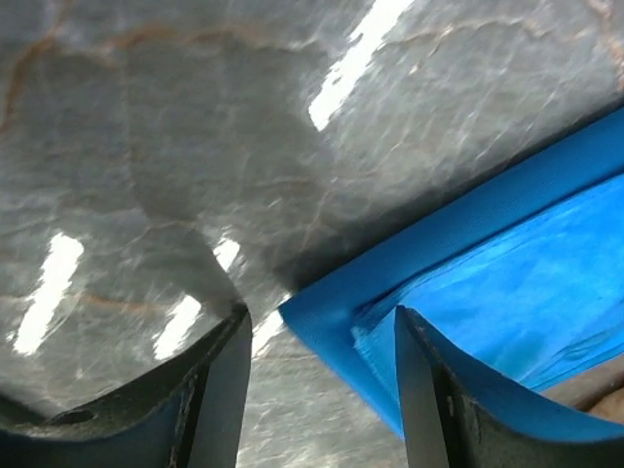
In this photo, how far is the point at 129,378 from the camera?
151mm

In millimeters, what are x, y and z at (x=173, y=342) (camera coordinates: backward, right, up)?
(-146, -40, -32)

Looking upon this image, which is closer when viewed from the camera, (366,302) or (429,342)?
(429,342)

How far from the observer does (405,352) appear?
0.13 metres

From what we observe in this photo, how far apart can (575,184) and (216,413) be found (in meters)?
0.12

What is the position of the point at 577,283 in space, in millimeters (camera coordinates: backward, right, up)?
(-204, 110, -21)

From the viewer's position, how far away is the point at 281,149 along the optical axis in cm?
11.0

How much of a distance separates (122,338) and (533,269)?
0.14m

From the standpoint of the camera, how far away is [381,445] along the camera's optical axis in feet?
1.00

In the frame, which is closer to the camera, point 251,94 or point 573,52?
point 251,94

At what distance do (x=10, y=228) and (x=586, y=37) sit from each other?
0.435 feet

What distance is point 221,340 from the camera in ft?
0.38

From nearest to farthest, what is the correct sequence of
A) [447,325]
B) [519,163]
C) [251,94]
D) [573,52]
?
[251,94]
[573,52]
[519,163]
[447,325]

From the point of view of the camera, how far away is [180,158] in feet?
0.33

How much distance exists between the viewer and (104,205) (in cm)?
10.3

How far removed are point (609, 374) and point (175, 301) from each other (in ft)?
1.35

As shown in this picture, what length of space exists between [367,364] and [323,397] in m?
0.05

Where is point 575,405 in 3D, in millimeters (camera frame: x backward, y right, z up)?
(-452, 246, -160)

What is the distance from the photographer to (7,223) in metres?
0.10

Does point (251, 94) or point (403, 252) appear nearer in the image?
point (251, 94)

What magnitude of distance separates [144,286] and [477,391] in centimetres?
8.1

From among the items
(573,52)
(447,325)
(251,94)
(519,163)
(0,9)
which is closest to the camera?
(0,9)

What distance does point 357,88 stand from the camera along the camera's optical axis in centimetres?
10.5
